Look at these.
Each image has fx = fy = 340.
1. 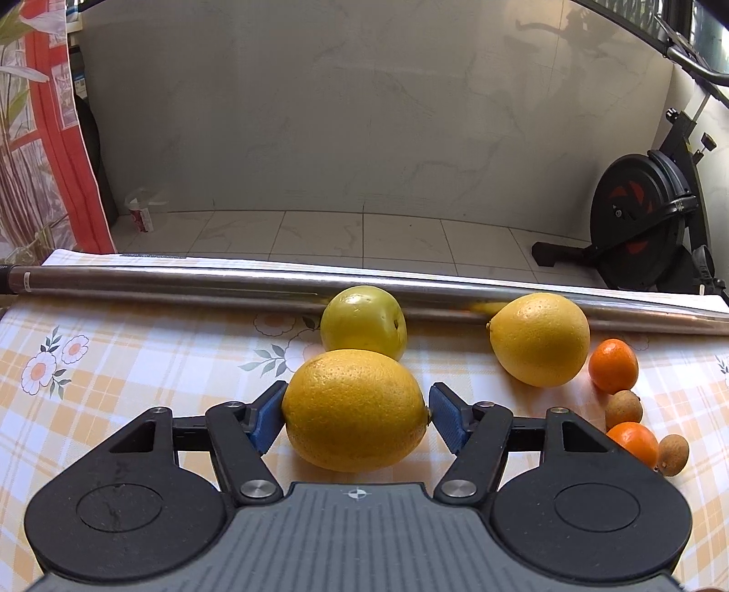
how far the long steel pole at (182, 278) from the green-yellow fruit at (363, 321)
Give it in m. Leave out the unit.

0.130

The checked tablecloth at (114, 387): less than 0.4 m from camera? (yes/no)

yes

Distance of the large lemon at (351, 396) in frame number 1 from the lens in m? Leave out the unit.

0.115

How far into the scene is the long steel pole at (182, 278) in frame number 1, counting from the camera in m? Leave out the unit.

0.209

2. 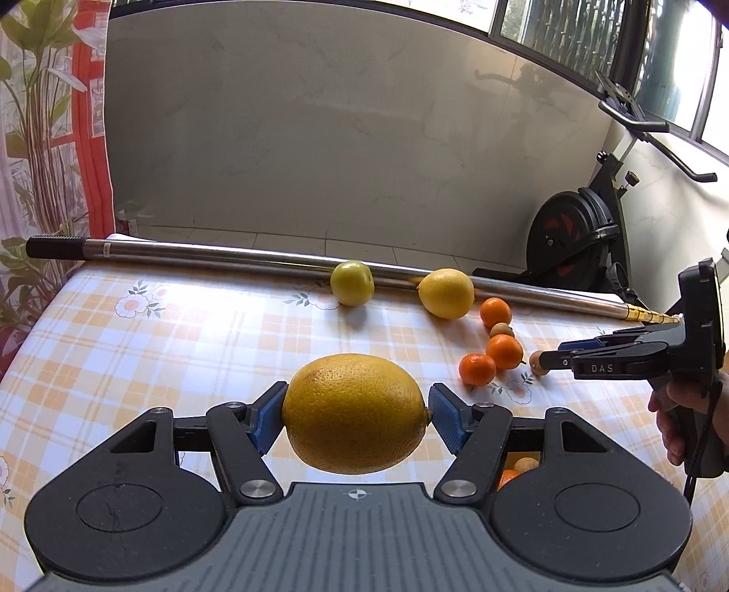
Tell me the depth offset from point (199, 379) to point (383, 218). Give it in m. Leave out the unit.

1.157

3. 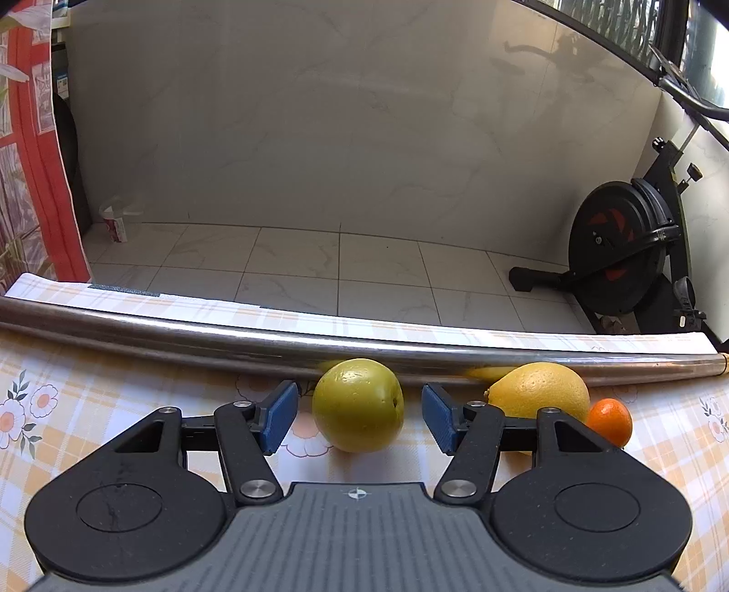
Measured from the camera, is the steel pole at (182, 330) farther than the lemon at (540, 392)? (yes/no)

yes

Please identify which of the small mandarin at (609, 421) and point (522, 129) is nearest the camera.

small mandarin at (609, 421)

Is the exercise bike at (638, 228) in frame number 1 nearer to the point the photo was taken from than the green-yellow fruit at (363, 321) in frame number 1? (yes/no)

no

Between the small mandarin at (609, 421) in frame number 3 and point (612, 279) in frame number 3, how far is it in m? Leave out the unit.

1.018

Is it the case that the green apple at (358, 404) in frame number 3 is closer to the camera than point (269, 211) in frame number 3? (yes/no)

yes

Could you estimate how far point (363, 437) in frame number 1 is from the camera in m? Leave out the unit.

0.113

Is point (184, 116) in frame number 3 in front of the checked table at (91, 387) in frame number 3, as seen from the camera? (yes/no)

no

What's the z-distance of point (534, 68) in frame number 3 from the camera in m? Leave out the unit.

0.806

